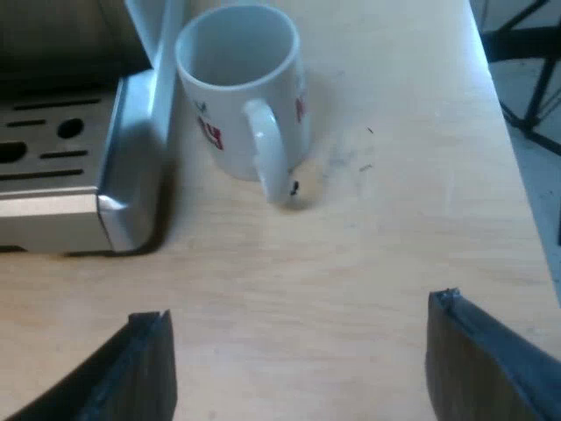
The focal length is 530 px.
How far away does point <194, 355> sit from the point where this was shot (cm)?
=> Roughly 34.2 centimeters.
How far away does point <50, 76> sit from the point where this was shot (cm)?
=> Roughly 41.2 centimeters.
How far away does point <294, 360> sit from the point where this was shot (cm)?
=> Roughly 33.4 centimeters.
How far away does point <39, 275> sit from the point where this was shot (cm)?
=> Roughly 38.6 centimeters.
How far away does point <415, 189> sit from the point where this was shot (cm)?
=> Roughly 39.3 centimeters.
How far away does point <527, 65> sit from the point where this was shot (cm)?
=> Roughly 139.5 centimeters.
